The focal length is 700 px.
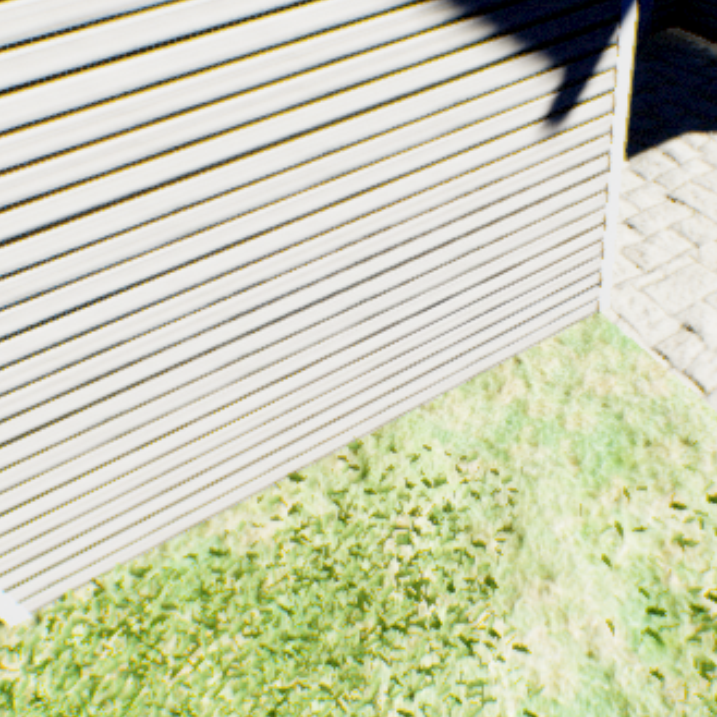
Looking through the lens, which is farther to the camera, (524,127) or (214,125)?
(524,127)

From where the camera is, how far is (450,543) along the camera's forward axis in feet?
16.3

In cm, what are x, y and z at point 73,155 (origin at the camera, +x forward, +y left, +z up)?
(342, 132, 97)

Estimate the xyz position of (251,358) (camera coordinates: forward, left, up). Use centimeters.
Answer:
(470, 67, 2)

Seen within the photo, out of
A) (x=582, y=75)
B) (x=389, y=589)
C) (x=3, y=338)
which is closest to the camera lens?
(x=3, y=338)

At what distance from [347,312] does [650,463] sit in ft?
8.25

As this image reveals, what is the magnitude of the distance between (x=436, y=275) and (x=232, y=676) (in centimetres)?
291

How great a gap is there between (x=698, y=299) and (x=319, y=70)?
4.20 meters

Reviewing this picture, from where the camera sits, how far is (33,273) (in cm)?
372

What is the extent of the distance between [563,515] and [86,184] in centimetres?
368

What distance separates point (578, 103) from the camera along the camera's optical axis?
14.8 feet

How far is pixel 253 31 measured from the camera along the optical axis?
338 centimetres

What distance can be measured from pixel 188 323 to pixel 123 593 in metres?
2.08

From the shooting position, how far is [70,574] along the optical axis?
5225mm

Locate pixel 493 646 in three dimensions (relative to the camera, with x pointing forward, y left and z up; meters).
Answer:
(4.43, -0.87, -1.78)

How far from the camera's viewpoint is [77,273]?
12.5 ft

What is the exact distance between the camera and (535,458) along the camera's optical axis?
5.28 m

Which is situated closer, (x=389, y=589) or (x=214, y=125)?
(x=214, y=125)

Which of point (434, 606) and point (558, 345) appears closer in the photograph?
point (434, 606)

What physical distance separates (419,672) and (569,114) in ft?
12.3

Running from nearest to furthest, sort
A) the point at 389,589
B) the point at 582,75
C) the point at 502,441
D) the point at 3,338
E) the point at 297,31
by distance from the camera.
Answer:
1. the point at 297,31
2. the point at 3,338
3. the point at 582,75
4. the point at 389,589
5. the point at 502,441

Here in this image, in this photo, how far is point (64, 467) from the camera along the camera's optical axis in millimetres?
4601

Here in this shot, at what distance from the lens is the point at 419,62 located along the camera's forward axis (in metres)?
3.84
